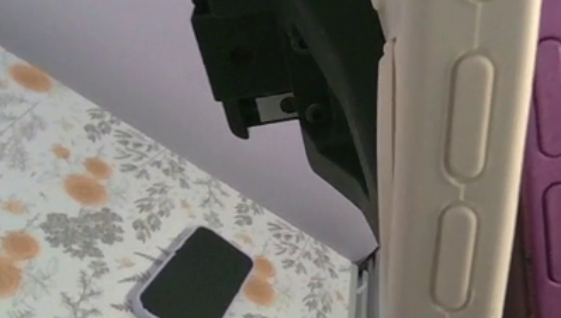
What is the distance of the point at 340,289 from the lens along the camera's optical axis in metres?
0.705

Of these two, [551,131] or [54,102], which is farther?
[54,102]

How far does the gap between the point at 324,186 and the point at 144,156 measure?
0.750 feet

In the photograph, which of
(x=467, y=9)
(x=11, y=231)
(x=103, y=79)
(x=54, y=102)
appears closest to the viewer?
(x=467, y=9)

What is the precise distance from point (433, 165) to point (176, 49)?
70.7cm

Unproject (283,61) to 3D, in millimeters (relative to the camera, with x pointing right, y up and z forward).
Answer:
(1, 27, 171)

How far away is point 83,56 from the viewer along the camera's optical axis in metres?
0.762

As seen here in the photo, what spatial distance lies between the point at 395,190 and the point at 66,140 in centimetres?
62.3

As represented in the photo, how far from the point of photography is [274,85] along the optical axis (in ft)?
0.576

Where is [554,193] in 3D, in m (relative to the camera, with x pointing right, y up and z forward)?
(0.035, -0.004, 0.075)

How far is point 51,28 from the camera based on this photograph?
753 millimetres

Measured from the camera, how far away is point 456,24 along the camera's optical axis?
5.9 centimetres

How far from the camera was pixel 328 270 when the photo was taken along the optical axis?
724 mm

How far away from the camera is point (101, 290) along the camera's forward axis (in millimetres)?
515

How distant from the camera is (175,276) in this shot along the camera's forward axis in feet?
1.830

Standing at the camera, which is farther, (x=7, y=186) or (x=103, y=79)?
(x=103, y=79)

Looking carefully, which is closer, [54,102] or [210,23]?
[210,23]

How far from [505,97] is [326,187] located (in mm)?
726

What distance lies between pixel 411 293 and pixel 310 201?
730mm

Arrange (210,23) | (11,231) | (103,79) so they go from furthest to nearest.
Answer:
(103,79) → (11,231) → (210,23)

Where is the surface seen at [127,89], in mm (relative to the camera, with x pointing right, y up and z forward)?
(-186, 84, 772)

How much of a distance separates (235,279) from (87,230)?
145 millimetres

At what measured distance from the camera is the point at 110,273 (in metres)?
0.533
